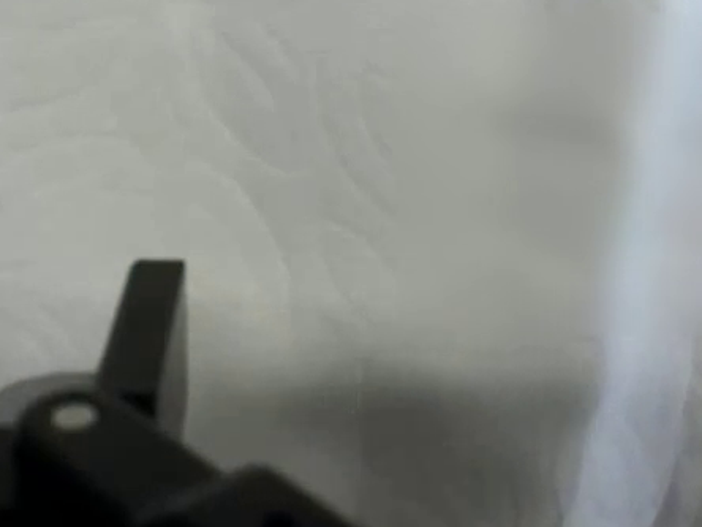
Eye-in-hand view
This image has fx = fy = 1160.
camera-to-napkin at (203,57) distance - 17.6 centimeters
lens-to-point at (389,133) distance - 18.5 centimeters
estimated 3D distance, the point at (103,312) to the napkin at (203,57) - 4.5 centimeters
